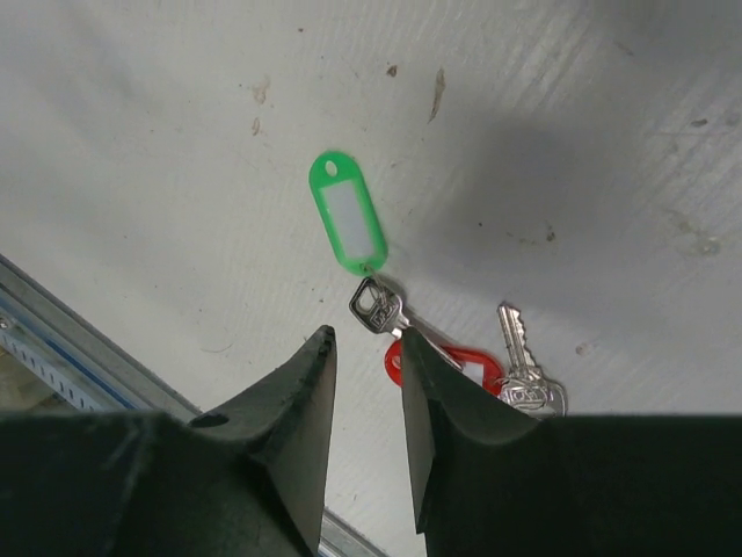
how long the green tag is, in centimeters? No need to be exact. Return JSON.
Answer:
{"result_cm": 5}
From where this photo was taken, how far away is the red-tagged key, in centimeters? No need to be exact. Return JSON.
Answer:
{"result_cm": 17}
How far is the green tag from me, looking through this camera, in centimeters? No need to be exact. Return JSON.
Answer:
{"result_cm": 17}
